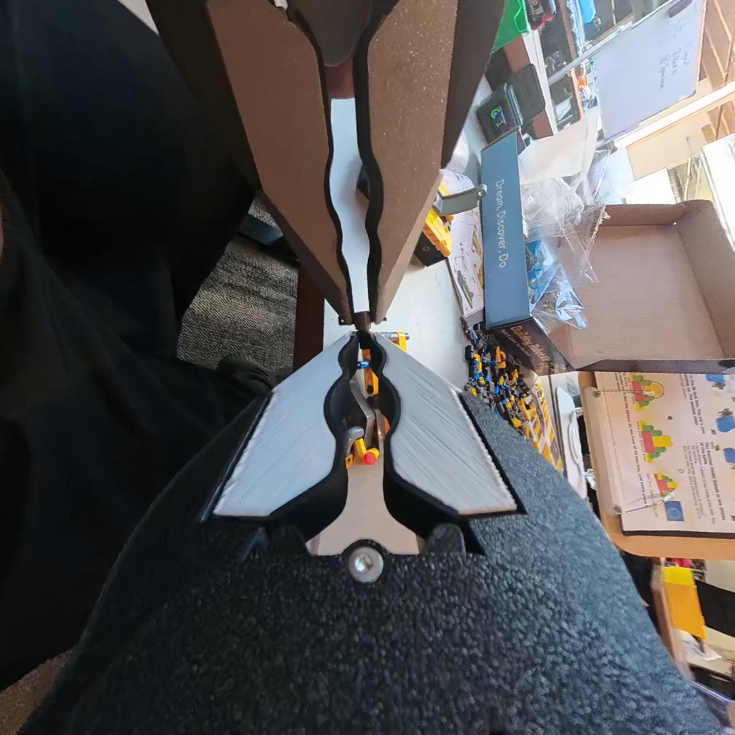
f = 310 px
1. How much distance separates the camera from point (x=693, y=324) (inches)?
20.3 inches.
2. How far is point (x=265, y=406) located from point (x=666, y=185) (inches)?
279.8 inches.
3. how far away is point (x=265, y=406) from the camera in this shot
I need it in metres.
0.092 metres.
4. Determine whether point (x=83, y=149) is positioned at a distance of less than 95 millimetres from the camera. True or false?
False.
